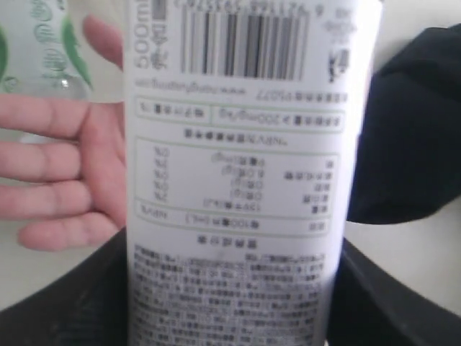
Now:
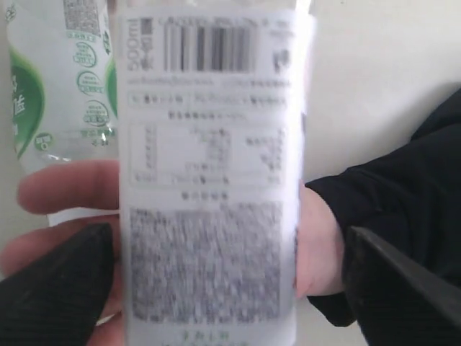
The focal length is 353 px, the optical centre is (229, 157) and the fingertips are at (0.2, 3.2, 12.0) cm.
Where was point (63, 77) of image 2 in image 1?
[22, 29]
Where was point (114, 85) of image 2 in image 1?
[71, 38]
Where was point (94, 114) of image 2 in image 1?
[52, 61]
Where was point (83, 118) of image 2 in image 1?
[42, 64]
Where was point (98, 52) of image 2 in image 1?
[52, 8]
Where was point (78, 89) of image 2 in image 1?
[36, 40]
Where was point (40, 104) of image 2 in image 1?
[5, 54]
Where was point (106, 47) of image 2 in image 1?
[60, 5]
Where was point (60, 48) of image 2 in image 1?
[19, 7]
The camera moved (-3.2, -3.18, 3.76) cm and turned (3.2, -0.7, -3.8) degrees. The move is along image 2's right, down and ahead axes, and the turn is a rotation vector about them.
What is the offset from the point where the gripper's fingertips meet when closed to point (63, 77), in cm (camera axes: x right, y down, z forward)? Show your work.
In image 1: (22, 29)
Lens distortion: small
Without the rotation = (22, 29) rotated by (-3.2, 0.7, 3.8) degrees = (40, 39)
Parallax in y = 39 − 77 = -38 px
Pixels from centre = 39 − 157 = -118 px
Depth = (focal length × move down − pixels from centre × move ahead) ÷ parallax = (353 × (-3.18) − (-118) × 3.76) ÷ (-38) = (-1122.54 − (-443.68)) ÷ (-38) = -678.86 ÷ (-38) = 17.9 cm
Right of the camera ≈ -8.2 cm
Down from the camera ≈ -4.0 cm
From the fingertips = (right, down, depth) − fingertips = (-8.2, -4.0, 17.9) − (0.2, 3.2, 12.0) = (-8.4, -7.2, 5.9) cm
Would the fingertips close on that exact spot? no
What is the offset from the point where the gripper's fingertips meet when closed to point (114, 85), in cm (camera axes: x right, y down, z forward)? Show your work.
In image 1: (71, 38)
Lens distortion: small
Without the rotation = (71, 38) rotated by (-3.2, 0.7, 3.8) degrees = (86, 50)
Parallax in y = 50 − 85 = -35 px
Pixels from centre = 50 − 157 = -107 px
Depth = (focal length × move down − pixels from centre × move ahead) ÷ parallax = (353 × (-3.18) − (-107) × 3.76) ÷ (-35) = (-1122.54 − (-402.32)) ÷ (-35) = -720.22 ÷ (-35) = 20.6 cm
Right of the camera = (x − centre x) × depth ÷ focal length = (114 − 229) × 20.6 ÷ 353 = -6.7 cm
Down from the camera = (y − centre y) × depth ÷ focal length = (85 − 157) × 20.6 ÷ 353 = -4.2 cm
From the fingertips = (right, down, depth) − fingertips = (-6.7, -4.2, 20.6) − (0.2, 3.2, 12.0) = (-6.9, -7.4, 8.6) cm
Would the fingertips close on that exact spot? no
